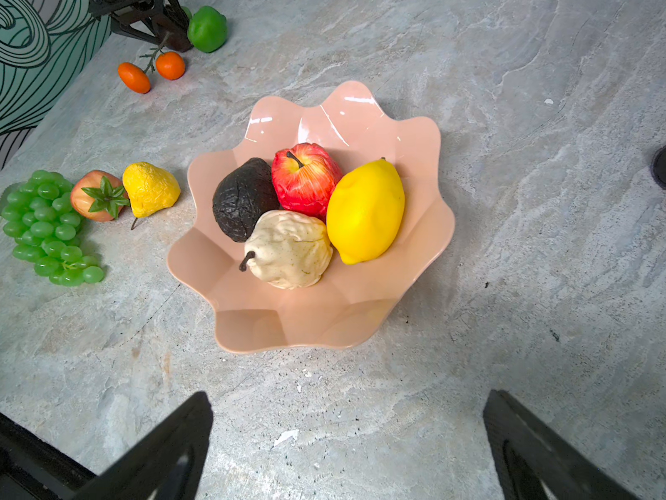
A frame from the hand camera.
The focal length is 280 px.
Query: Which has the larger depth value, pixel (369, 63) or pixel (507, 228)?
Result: pixel (369, 63)
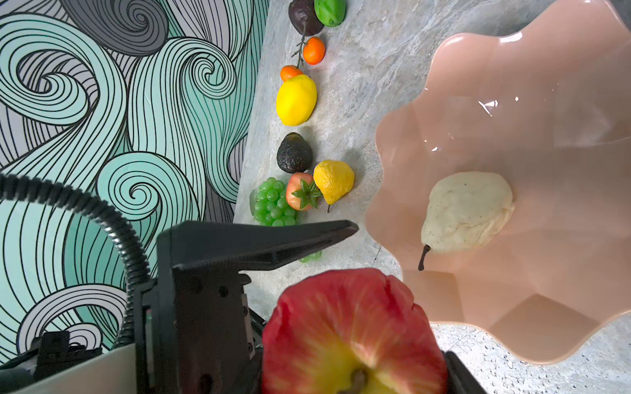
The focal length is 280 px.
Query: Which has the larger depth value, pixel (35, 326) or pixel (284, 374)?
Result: pixel (35, 326)
